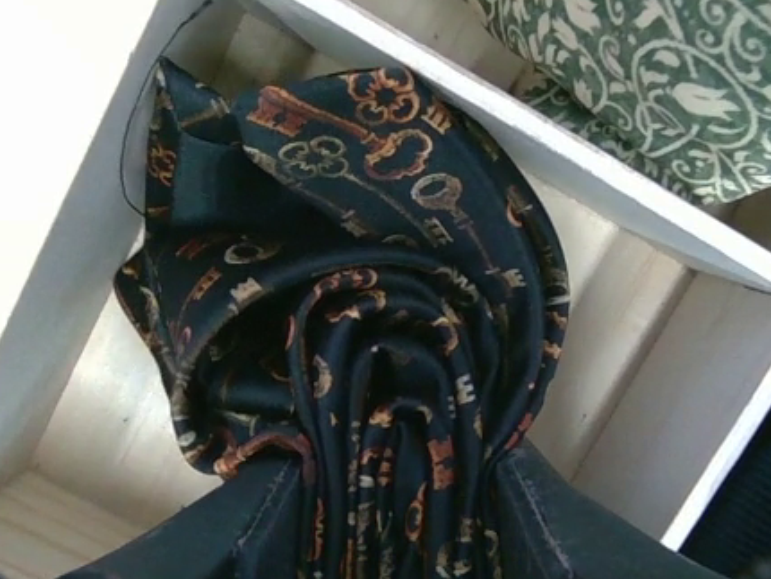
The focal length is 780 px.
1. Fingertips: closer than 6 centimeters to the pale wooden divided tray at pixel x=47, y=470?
No
